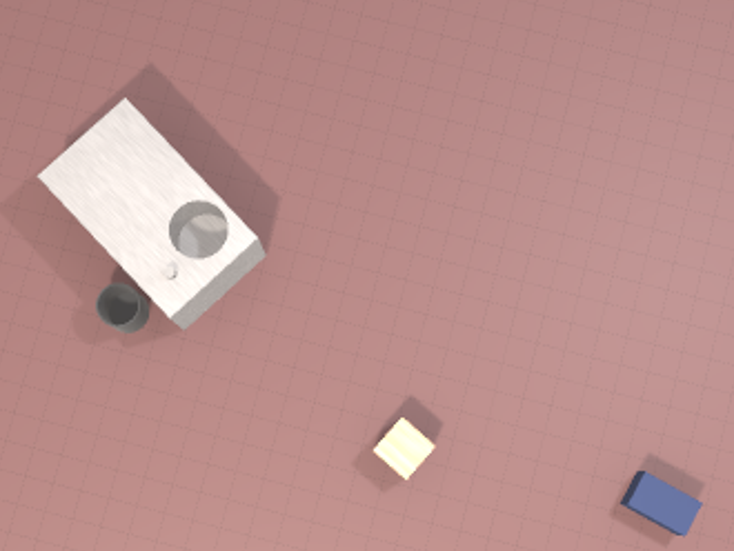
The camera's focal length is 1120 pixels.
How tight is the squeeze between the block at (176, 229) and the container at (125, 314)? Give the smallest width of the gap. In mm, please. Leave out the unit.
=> 5
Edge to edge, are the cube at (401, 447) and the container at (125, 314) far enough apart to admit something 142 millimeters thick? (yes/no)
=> Yes.
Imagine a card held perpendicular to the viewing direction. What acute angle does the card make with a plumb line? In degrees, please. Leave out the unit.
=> 80
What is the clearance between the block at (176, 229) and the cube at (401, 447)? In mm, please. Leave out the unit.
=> 164
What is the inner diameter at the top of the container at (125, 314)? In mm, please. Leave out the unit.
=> 30
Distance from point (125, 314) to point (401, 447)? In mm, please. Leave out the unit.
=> 238
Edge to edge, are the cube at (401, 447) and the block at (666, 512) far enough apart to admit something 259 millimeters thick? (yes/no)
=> No.
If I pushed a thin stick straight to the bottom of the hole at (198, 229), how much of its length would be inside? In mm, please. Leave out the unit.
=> 43
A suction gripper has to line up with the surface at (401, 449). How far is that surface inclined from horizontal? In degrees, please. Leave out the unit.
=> 0
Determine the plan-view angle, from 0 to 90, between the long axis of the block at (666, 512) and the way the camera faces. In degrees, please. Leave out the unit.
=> 62
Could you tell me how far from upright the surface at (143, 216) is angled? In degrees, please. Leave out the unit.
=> 90
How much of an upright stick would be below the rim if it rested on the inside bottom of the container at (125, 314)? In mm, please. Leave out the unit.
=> 35
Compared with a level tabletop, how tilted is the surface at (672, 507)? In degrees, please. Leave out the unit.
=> 0
